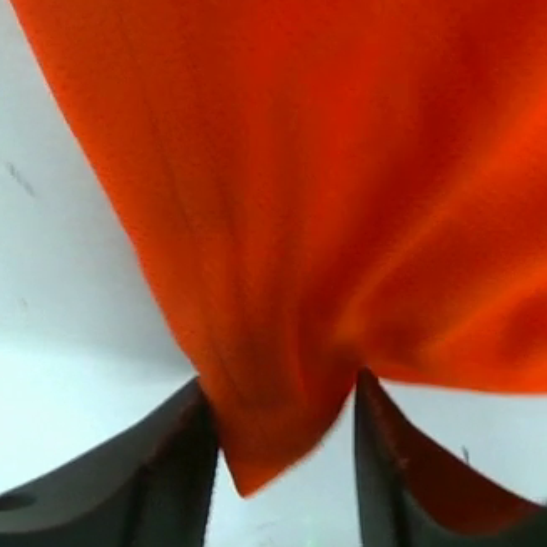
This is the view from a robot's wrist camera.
Tell me which way, left or right, the TCP should go for the fabric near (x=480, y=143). Answer in JSON. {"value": "right"}
